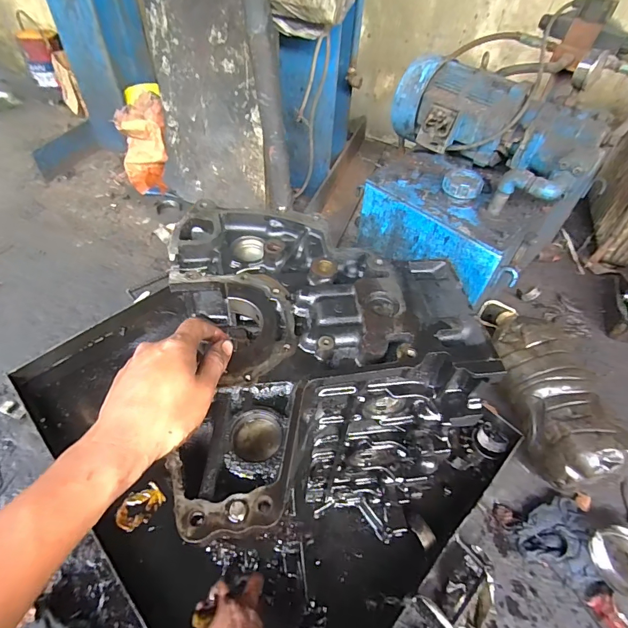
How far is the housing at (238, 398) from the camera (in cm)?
37.0
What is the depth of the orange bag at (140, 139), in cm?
134.5
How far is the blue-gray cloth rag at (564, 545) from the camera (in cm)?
70.9
